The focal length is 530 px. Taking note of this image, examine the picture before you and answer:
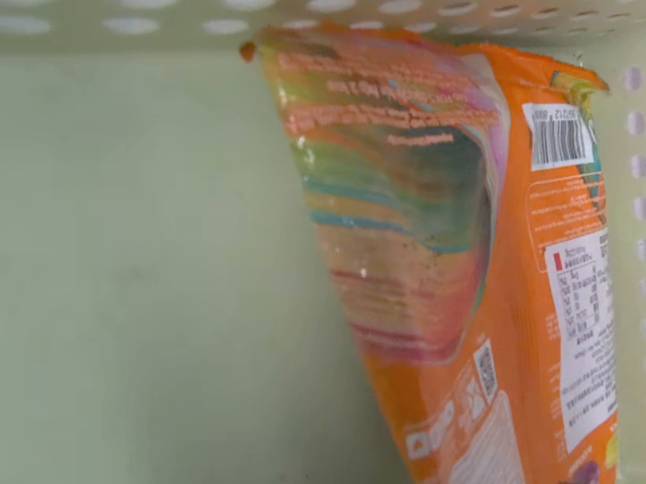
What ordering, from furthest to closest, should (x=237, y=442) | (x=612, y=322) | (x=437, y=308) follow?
(x=612, y=322) > (x=237, y=442) > (x=437, y=308)

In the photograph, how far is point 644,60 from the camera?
0.144 meters

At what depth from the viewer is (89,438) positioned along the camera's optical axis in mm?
122

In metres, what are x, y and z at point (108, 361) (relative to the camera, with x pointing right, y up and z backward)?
(-0.041, -0.022, -0.122)

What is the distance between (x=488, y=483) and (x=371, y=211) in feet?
0.168

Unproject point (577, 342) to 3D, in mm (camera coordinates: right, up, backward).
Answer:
(81, -30, -155)

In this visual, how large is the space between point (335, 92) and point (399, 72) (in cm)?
1.5

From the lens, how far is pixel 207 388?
133 millimetres

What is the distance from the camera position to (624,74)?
15.1 cm

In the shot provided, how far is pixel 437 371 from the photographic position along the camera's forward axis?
93 millimetres

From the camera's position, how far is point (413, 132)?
0.104m

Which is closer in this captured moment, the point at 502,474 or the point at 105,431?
the point at 502,474

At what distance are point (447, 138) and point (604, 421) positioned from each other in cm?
12.2

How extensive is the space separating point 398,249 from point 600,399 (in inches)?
4.56

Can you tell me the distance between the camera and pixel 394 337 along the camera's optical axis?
0.094 metres

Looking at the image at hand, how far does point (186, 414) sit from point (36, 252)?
0.044 metres

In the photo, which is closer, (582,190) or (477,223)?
(477,223)

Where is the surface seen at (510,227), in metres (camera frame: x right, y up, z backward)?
(0.049, 0.003, -0.130)

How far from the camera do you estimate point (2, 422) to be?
115 millimetres

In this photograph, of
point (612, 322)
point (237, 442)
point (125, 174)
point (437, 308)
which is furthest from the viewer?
point (612, 322)

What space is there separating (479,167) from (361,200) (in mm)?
31

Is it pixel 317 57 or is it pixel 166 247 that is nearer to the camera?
pixel 317 57

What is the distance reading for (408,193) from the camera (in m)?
0.101
